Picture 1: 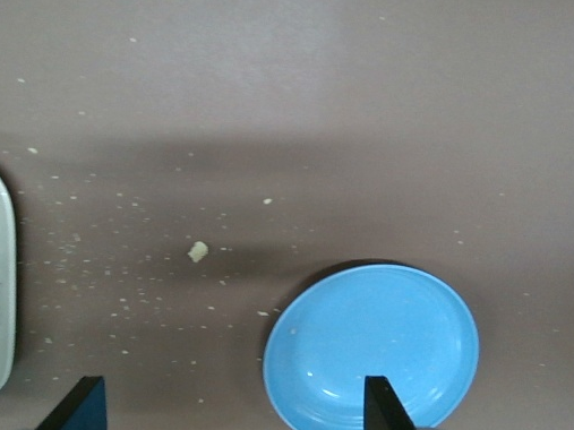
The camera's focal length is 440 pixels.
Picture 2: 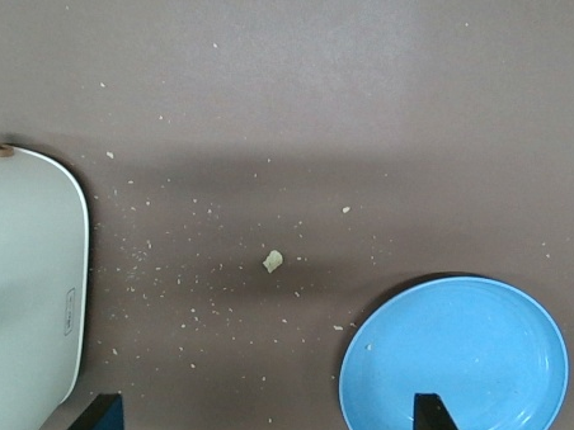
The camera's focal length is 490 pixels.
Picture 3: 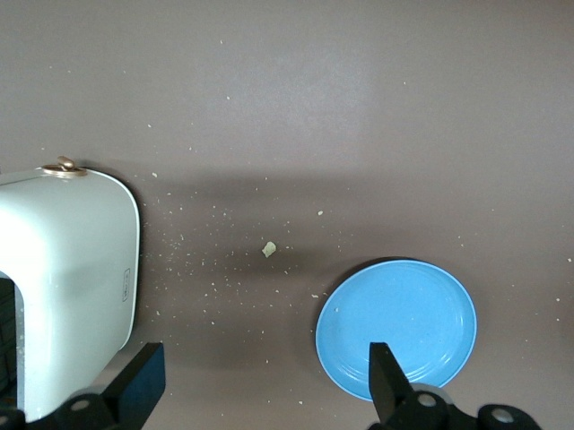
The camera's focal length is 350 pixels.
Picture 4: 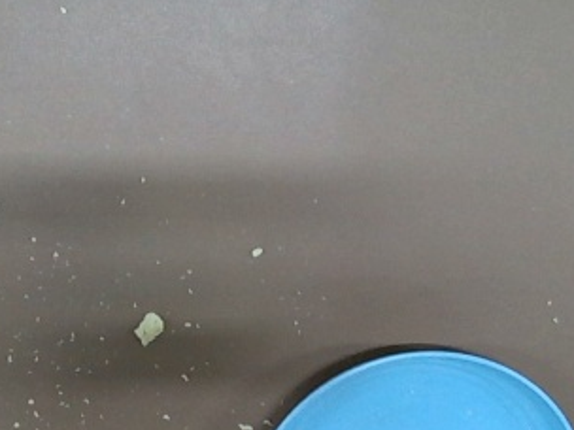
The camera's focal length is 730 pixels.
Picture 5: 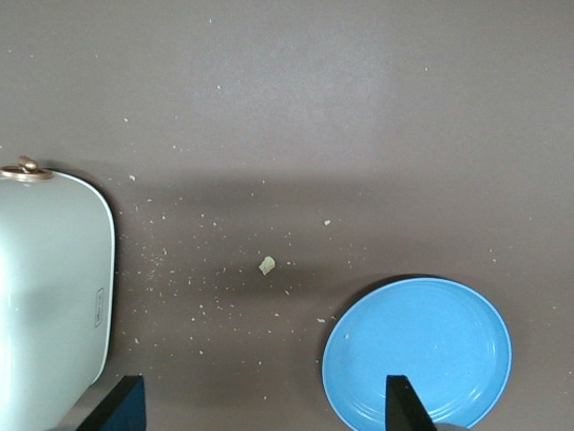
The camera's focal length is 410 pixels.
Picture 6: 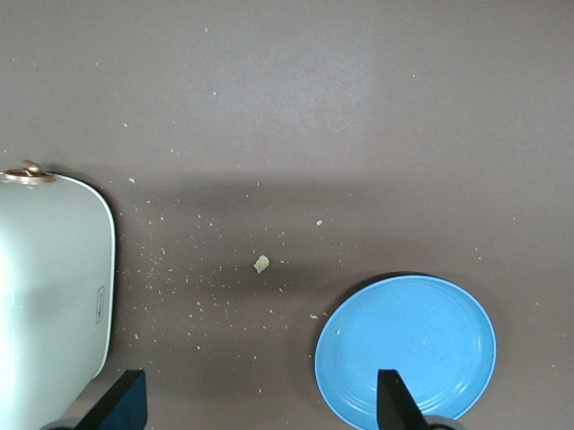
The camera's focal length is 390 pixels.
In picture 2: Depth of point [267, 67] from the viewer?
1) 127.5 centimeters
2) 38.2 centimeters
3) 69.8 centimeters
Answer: 2
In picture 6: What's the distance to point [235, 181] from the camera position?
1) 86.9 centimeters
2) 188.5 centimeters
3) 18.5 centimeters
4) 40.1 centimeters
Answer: 4
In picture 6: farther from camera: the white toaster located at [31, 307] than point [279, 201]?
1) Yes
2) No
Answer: 2
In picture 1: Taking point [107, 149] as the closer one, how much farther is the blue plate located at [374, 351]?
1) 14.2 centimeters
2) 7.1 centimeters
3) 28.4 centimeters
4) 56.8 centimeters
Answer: 2
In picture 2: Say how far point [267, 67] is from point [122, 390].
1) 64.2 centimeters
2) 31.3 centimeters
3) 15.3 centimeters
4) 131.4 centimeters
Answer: 2
